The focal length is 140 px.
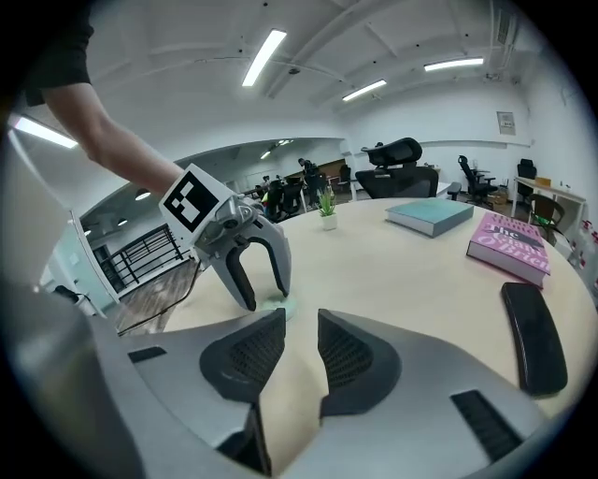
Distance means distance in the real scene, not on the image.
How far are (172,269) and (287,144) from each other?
17.527 ft

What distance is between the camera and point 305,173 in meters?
3.043

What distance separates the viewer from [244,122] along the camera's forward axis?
256.6cm

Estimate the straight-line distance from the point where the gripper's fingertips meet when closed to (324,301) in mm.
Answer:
101

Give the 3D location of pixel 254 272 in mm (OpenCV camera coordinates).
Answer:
(-111, 72, 314)

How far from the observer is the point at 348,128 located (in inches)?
163.98

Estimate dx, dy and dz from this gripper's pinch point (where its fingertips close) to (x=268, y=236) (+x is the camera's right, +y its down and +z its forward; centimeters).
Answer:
(-3.6, -6.0, 7.1)

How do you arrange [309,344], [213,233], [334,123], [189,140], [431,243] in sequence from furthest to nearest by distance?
[334,123] → [189,140] → [431,243] → [213,233] → [309,344]

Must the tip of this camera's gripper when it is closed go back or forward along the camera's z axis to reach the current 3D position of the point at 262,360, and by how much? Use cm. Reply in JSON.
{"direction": "back", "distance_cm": 2.8}

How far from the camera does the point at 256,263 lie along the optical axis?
356 mm

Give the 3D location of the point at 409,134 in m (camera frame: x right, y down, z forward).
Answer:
(3.093, -3.100, 2.900)

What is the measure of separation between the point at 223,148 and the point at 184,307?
3.531 m

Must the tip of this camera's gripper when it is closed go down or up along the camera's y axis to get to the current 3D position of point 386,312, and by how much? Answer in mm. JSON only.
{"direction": "down", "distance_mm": 34}

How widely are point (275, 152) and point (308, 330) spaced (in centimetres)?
569.4

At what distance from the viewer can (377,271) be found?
8.61 inches

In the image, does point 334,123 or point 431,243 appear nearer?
point 431,243

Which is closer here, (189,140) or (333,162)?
(189,140)

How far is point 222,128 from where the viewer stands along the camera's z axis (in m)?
2.362

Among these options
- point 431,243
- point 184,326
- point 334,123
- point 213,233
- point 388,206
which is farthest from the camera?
point 334,123

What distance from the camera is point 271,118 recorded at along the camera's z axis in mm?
2875

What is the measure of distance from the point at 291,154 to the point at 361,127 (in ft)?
8.743

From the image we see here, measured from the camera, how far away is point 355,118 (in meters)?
3.773

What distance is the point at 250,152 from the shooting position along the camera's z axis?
423.8cm

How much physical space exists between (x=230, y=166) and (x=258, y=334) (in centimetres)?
521.2

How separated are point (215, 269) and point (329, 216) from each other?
0.336m

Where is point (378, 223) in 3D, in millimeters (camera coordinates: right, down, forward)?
(234, -57, 401)

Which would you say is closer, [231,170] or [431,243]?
[431,243]
